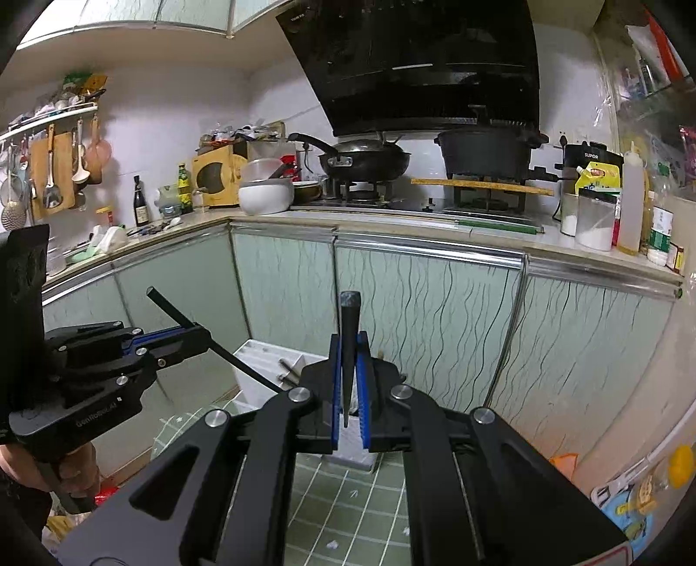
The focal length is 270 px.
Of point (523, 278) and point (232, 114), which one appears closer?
point (523, 278)

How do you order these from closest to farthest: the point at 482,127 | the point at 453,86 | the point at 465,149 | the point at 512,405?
1. the point at 512,405
2. the point at 482,127
3. the point at 465,149
4. the point at 453,86

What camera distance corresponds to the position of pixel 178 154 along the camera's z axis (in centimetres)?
108.8

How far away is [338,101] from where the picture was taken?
3.151ft

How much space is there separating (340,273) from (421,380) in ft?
1.188

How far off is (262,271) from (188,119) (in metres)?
1.036

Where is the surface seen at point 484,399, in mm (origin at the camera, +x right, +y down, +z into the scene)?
(359, 310, 569)

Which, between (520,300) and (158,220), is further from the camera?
(158,220)

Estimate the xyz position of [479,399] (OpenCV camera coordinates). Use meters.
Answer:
(0.348, 0.313, 0.579)

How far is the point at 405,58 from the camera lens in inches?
26.76

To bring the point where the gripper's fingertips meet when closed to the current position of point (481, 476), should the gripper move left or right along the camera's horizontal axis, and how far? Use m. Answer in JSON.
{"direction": "right", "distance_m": 0.034}

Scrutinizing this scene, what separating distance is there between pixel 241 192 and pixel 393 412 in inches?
33.64

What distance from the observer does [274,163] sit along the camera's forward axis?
0.780 m

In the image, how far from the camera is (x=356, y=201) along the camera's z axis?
0.857 m

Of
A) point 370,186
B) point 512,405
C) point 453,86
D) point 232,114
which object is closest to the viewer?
point 512,405

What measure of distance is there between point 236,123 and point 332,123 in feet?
2.274

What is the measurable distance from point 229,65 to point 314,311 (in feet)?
5.099

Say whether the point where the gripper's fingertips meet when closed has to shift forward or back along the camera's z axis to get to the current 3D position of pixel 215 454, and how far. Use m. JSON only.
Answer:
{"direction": "back", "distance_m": 0.077}

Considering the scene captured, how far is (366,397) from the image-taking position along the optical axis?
0.082 m

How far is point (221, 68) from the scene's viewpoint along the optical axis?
1.114 meters

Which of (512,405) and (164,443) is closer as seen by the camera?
(164,443)

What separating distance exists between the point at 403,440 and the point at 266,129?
4.241 feet

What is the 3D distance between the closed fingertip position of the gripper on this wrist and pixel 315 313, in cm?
67.4

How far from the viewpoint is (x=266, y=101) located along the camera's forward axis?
4.246 ft

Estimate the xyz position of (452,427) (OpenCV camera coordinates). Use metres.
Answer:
(0.033, 0.046, 0.068)

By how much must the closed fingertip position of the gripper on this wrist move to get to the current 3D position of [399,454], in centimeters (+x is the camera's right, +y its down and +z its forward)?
(9.5, 27.2, 25.8)

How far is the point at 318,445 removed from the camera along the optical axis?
0.067 m
